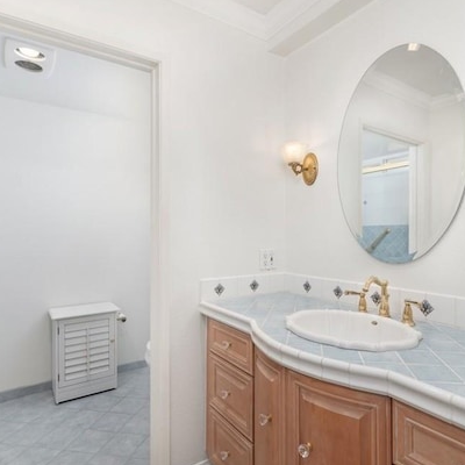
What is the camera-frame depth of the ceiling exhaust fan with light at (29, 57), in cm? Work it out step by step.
Edge pixels: (3, 51), (54, 64)
Actual size parallel to the image plane ≈ 32.3 cm
Size in pixels = √((54 − 3)² + (64 − 51)²) = 53 px
Focal length ≈ 320 px
Distance = focal length × actual size ÷ size in pixels = 320 × 32.3 ÷ 53 = 195.0 cm
